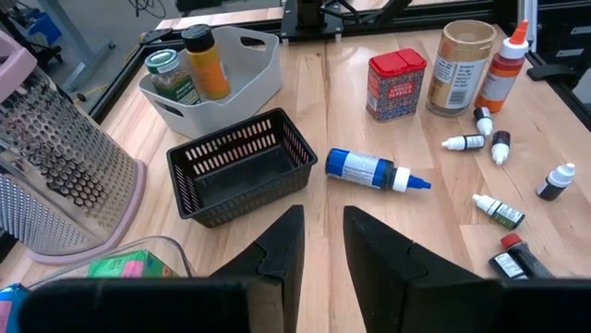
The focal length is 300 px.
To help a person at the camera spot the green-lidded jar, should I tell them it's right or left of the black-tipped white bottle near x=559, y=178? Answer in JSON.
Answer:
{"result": "left"}
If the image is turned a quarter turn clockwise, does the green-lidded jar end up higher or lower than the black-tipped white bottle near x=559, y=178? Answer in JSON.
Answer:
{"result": "higher"}
